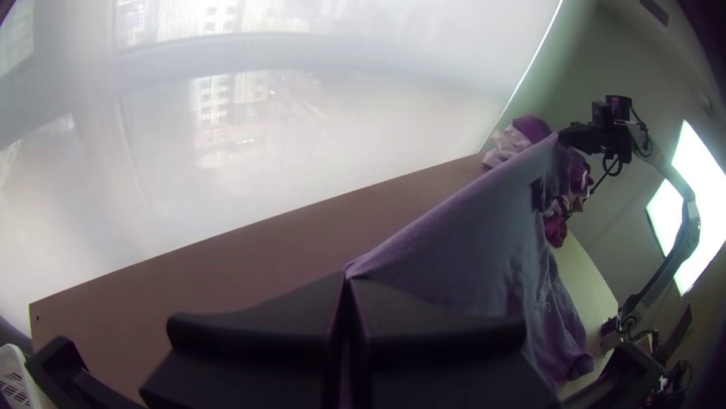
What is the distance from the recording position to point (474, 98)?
2.468 ft

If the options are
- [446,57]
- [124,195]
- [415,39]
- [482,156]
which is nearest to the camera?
[124,195]

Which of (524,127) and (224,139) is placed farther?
(524,127)

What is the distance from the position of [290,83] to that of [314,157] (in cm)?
20.3

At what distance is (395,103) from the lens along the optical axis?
0.593 m

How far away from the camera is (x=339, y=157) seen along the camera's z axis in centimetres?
63.5

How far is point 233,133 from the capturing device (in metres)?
0.426

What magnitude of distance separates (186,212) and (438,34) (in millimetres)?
683

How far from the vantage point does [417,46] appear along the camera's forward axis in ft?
1.574

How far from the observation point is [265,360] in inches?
1.52

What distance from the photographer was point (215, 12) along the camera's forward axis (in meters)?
0.255

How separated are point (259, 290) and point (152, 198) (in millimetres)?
312

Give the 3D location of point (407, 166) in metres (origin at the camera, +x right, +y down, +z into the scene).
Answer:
(0.200, -0.139, 0.812)

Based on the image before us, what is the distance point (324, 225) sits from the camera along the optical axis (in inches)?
15.03

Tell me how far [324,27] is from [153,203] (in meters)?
0.450

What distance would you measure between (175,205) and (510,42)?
107.5cm

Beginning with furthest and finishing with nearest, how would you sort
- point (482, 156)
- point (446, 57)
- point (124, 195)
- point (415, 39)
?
point (482, 156) → point (446, 57) → point (415, 39) → point (124, 195)

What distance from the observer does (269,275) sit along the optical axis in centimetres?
30.7

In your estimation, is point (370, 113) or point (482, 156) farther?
point (482, 156)

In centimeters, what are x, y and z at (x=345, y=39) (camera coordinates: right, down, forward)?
(0.1, -30.3, 39.6)

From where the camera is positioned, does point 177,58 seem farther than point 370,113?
No

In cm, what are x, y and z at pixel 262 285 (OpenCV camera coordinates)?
(-9.8, 9.1, 29.5)

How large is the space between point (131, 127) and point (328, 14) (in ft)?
1.211
